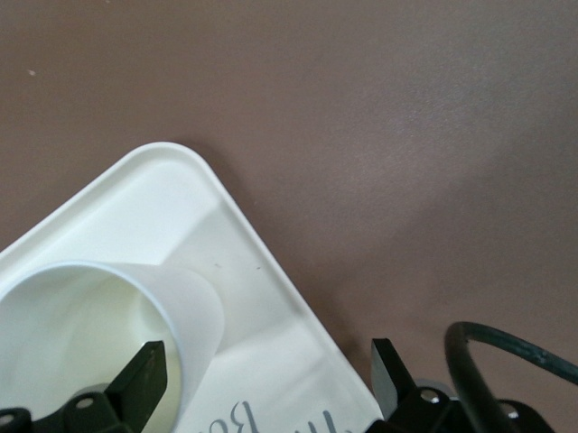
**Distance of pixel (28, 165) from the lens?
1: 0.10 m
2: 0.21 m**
2: 0.21 m

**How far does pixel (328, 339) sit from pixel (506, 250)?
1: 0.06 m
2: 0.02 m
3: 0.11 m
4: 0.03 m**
3: 0.11 m

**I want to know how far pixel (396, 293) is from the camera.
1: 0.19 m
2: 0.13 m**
1: 0.19 m

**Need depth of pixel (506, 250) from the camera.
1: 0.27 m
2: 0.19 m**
2: 0.19 m

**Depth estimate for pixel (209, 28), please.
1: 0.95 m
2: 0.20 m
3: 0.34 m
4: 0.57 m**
2: 0.20 m

